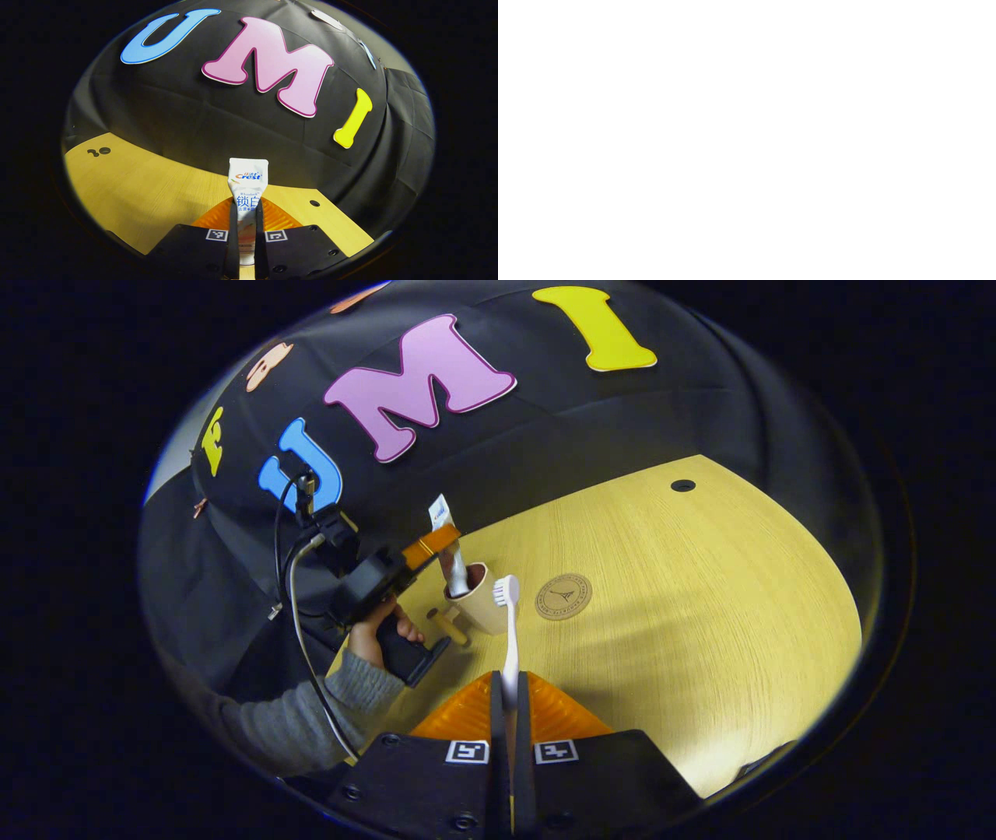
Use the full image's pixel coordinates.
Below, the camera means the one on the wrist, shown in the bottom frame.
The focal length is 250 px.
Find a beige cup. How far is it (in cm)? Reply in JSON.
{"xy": [480, 603], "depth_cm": 30.9}
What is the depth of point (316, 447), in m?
0.429
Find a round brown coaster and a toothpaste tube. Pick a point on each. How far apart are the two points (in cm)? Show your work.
Round brown coaster: at (564, 595), depth: about 34.7 cm
Toothpaste tube: at (454, 570), depth: about 31.6 cm
Difference in the image plane: about 15.5 cm
Depth difference = 34.7 - 31.6 = 3.1 cm
Distance = sqrt(difference in the image plane^2 + depth difference^2) = sqrt(15.5^2 + 3.1^2) = 15.8 cm
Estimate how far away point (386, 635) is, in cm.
22.6
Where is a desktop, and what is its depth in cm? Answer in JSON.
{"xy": [700, 614], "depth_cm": 20.7}
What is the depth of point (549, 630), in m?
0.315
